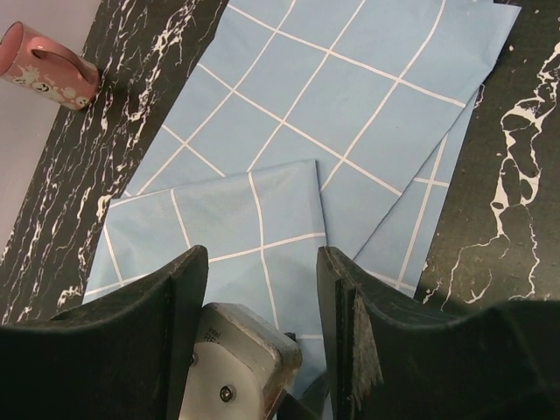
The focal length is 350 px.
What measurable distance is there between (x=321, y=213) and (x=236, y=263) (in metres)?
0.10

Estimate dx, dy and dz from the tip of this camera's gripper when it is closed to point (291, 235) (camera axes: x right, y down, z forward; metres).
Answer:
(0.018, 0.003, 0.159)

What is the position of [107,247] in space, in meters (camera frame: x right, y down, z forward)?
(-0.180, 0.035, 0.356)

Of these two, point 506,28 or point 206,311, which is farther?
point 506,28

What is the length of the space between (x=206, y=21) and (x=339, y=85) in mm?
247

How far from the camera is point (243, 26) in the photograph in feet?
1.31

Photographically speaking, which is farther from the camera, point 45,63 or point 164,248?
point 45,63

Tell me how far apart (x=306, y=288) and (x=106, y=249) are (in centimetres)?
21.4

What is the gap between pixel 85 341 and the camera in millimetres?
51

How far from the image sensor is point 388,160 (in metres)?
0.28

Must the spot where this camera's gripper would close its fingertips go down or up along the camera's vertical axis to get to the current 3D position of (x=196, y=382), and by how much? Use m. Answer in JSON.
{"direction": "down", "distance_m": 0.045}

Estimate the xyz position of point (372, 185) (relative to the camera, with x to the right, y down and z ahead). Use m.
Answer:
(0.076, -0.023, 0.287)

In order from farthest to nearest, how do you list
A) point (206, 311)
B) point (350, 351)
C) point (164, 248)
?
point (164, 248)
point (206, 311)
point (350, 351)

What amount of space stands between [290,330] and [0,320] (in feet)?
1.91

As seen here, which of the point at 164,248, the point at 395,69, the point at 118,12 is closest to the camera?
the point at 395,69

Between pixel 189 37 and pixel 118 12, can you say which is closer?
pixel 189 37

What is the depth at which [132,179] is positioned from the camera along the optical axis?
0.38 m

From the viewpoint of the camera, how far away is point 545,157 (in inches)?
9.05

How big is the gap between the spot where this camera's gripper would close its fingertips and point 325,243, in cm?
15.0

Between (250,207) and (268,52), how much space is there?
0.18 m

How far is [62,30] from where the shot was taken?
0.63 meters

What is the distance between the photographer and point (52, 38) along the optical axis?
623 mm

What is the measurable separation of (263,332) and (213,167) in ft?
0.87

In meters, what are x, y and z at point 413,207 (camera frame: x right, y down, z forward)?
(0.104, -0.004, 0.268)

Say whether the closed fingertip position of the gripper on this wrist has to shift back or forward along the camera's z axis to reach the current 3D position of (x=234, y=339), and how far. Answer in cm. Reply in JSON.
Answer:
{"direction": "back", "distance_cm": 2.5}

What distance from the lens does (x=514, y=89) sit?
24.8 centimetres

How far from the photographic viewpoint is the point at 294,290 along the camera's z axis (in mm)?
300
